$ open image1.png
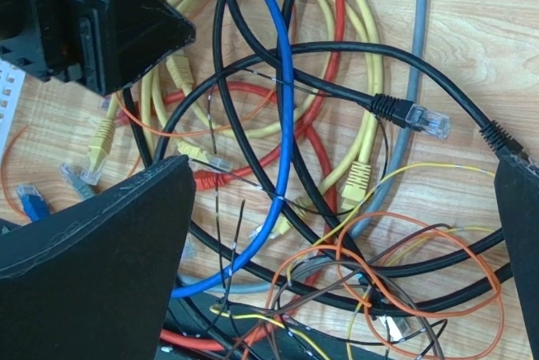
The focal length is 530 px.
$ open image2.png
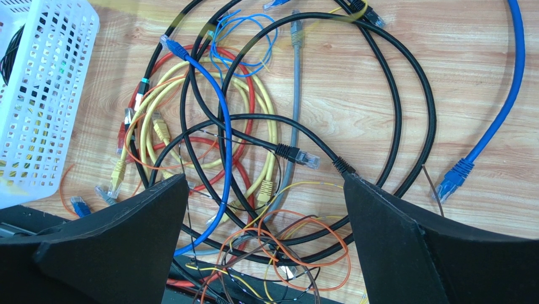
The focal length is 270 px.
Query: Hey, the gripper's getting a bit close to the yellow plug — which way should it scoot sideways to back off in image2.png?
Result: right
